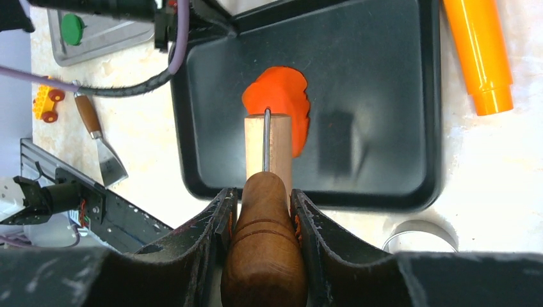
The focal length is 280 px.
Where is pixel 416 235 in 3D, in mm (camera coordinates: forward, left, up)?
(286, -151, -84)

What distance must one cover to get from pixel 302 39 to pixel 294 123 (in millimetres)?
100

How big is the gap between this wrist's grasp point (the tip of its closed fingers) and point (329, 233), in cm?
6.9

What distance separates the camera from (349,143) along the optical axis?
1.034 ft

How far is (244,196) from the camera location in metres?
0.127

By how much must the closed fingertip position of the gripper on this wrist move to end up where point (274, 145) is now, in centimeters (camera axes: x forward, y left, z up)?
(7.3, -0.6, 2.8)

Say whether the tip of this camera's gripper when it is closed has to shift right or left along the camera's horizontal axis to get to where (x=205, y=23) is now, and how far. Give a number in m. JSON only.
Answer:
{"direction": "left", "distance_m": 0.076}

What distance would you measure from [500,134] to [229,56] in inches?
12.62

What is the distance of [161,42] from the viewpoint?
0.300 metres

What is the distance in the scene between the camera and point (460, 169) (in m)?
0.266

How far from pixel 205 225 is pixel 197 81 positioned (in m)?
0.366

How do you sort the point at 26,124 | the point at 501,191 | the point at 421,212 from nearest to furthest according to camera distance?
the point at 501,191 → the point at 421,212 → the point at 26,124

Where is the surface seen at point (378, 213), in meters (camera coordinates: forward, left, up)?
(0.308, -0.119, -0.065)

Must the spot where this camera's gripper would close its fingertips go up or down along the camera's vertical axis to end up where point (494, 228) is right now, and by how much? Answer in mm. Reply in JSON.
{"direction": "down", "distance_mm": 48}

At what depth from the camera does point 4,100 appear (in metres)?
0.699

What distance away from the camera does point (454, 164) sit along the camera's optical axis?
0.879 feet

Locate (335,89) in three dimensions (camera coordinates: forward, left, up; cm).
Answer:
(31.5, -7.3, 7.5)

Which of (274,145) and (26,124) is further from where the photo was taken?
(26,124)

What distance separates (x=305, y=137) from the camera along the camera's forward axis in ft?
1.112

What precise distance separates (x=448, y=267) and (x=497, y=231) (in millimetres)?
300

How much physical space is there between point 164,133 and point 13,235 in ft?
2.190

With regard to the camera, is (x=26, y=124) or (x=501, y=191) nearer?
(x=501, y=191)

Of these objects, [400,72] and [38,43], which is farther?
[38,43]

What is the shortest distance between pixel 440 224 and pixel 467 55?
0.532ft

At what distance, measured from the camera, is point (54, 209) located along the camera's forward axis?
0.564 meters

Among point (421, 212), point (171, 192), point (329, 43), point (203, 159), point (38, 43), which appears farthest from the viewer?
point (38, 43)

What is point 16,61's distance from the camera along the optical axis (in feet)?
2.266
